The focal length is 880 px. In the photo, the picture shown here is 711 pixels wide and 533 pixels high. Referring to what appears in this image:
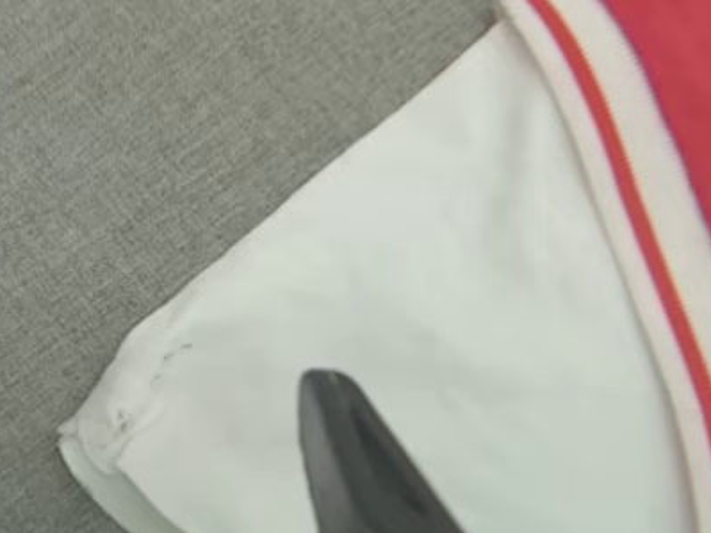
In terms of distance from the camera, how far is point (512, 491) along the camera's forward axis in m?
0.175

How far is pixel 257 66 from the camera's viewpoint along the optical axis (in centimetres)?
18.7

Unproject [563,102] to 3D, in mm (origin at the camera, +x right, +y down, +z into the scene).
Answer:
(39, -32, 194)

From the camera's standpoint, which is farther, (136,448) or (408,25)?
(408,25)

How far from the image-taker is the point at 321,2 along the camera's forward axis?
19.4cm

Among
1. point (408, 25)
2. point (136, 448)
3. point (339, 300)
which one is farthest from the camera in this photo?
point (408, 25)

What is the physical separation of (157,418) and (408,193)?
67mm

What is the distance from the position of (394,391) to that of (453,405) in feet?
0.037

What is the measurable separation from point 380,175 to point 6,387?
0.085 m

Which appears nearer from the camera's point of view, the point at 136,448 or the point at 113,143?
the point at 136,448

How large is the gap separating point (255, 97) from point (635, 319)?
86 mm

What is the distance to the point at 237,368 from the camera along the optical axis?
16.4 centimetres

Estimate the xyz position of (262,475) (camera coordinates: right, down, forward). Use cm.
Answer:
(-1.6, 3.8, 15.8)

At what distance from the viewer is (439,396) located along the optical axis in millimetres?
175

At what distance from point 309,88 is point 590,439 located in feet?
0.288

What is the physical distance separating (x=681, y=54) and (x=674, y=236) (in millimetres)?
36

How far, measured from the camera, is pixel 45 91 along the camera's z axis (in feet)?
0.576

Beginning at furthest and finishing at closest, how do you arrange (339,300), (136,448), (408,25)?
(408,25)
(339,300)
(136,448)

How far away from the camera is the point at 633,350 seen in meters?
0.189

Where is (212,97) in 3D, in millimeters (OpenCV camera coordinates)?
(-29, -35, 183)

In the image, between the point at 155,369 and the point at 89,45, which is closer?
the point at 155,369

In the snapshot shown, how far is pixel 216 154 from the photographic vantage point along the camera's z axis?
7.09 inches

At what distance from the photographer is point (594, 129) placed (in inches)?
7.65
